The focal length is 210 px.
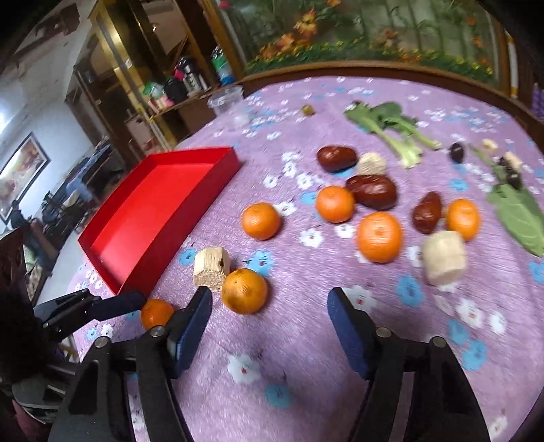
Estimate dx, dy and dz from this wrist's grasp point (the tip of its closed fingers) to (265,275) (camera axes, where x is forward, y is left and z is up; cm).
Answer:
(3.7, 0.4, 0.3)

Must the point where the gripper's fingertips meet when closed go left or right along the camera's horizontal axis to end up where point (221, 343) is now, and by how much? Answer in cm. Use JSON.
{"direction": "left", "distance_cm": 3.7}

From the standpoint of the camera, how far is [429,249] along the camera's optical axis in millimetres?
111

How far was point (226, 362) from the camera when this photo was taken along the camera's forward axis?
12.9 centimetres

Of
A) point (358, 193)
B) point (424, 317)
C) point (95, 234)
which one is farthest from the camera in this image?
point (95, 234)

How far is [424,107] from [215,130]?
0.466m

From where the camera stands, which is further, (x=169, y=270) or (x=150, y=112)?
(x=150, y=112)

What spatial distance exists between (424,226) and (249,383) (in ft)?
0.579

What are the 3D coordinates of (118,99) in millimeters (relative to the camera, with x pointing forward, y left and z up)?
(2920, 3272, 2953)

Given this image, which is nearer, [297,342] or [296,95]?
[297,342]

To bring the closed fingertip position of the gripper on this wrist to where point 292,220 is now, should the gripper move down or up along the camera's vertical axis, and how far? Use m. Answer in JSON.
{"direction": "up", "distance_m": 0.050}

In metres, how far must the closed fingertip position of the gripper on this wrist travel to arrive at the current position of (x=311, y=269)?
0.044

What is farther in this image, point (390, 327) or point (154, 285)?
point (154, 285)

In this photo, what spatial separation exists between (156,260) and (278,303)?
13.5 centimetres

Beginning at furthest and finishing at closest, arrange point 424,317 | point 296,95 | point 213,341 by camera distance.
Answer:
point 296,95
point 213,341
point 424,317

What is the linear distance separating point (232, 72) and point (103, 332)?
1.594 meters

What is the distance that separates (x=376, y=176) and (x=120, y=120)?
13.476 feet

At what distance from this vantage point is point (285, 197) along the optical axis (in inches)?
8.63

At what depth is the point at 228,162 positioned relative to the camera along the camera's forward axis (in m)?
0.262

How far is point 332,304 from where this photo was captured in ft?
0.345

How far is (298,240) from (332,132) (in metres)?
0.199

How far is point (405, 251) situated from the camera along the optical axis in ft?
0.457

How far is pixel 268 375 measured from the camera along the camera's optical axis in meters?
0.117

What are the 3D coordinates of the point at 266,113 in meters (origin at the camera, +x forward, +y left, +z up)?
(0.412, 0.007, 0.272)

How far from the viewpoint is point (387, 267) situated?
0.137 meters

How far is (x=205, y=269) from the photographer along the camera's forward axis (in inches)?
5.96

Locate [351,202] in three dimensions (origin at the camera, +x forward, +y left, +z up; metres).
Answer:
(0.164, -0.069, 0.027)
